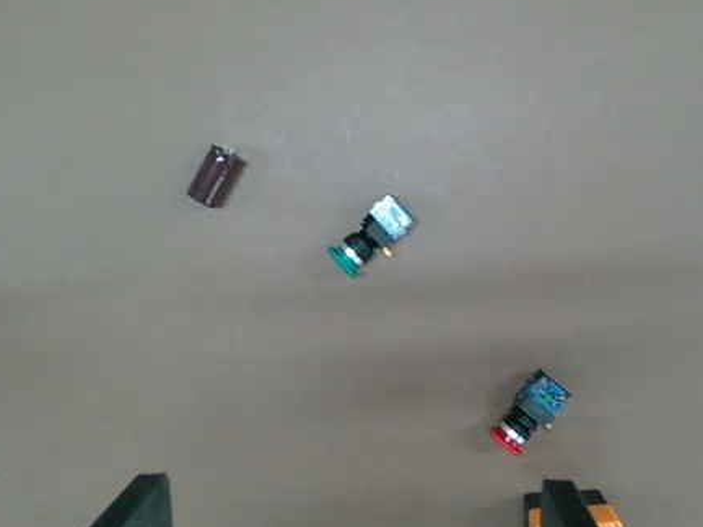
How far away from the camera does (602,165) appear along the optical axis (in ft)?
1.841

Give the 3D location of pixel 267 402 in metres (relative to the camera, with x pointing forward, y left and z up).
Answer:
(0.619, 0.080, -0.135)

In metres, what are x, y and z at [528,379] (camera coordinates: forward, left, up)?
(0.591, -0.169, -0.111)

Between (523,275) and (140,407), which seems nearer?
(523,275)

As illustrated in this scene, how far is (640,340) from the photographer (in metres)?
0.576

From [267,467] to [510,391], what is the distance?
9.79 inches

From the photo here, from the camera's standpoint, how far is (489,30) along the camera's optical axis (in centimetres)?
55.8

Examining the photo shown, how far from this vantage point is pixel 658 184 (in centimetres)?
55.8

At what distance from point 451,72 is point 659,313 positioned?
298mm

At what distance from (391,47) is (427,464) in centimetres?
39.6

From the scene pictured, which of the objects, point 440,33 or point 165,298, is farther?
point 165,298

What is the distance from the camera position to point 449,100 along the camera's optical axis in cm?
56.8

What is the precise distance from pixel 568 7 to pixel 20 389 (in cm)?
63.4

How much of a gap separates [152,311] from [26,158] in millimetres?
184

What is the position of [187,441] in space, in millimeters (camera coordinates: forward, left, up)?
(631, 159, -175)

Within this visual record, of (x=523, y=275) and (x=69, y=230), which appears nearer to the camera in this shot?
(x=523, y=275)

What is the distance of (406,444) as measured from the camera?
2.002ft

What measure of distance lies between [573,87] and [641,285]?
0.195 m

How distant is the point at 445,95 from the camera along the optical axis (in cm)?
56.8

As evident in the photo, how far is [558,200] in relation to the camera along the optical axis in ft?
1.866

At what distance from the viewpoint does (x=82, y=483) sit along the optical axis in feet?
2.123
